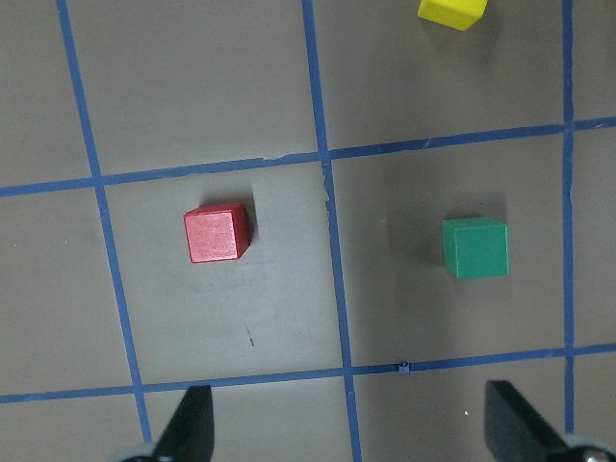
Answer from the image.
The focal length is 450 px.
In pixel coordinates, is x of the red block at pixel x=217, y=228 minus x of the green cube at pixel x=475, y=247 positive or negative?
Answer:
negative
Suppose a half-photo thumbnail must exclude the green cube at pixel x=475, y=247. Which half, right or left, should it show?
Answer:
left
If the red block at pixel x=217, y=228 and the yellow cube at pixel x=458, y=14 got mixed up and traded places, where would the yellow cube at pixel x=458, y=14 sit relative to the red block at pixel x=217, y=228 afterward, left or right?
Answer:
left
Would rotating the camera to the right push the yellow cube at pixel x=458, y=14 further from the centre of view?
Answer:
no
